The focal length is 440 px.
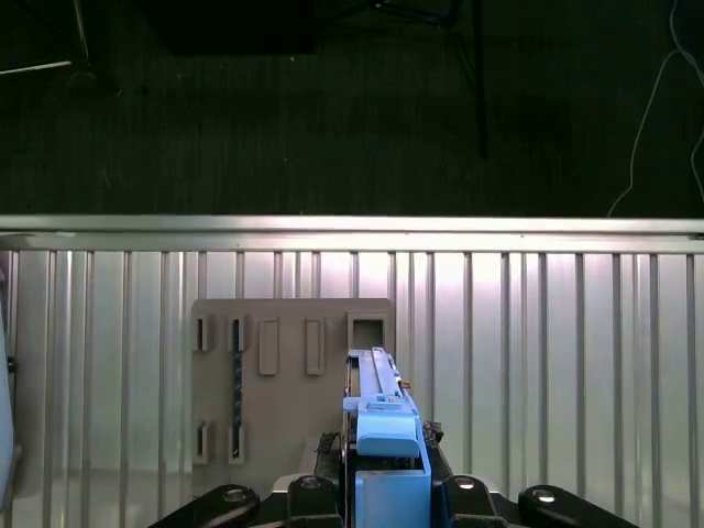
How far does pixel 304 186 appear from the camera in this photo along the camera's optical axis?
124.9 cm

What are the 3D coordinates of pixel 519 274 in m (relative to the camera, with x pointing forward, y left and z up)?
(0.457, -0.177, -0.004)

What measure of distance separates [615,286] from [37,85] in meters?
1.548

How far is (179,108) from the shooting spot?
1.263 metres

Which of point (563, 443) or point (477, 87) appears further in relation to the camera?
point (477, 87)

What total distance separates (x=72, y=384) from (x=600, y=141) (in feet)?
4.584

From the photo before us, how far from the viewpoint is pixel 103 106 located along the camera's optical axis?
126.3 centimetres

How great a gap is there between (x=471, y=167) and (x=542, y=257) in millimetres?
854

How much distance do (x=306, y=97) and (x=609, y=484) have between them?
1.159 metres

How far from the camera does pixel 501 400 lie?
1.480 feet

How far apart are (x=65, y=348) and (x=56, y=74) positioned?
3.908 feet

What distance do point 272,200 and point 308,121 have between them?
25.2 centimetres

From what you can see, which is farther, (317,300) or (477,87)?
(477,87)

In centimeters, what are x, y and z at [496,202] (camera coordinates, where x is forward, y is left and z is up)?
(124.8, -41.8, 19.3)

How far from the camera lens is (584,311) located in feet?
1.495

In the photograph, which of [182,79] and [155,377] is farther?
[182,79]

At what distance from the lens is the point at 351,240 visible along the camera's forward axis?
1.493 feet

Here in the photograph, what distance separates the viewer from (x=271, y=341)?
43.5cm

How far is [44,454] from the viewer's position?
1.460 feet

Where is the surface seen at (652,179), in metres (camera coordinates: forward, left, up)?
(1.264, -0.885, 0.265)

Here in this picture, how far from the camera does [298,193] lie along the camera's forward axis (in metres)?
1.249
